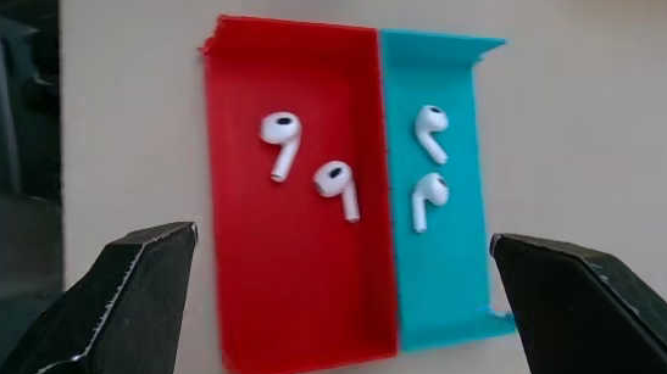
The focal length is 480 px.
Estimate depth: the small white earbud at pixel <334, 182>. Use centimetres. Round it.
23
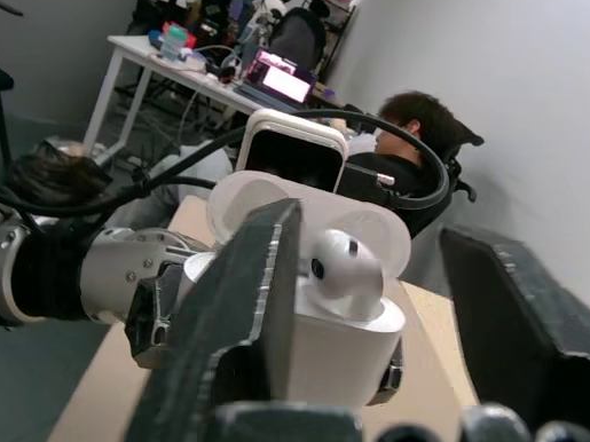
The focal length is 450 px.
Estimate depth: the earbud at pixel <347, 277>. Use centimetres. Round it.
12
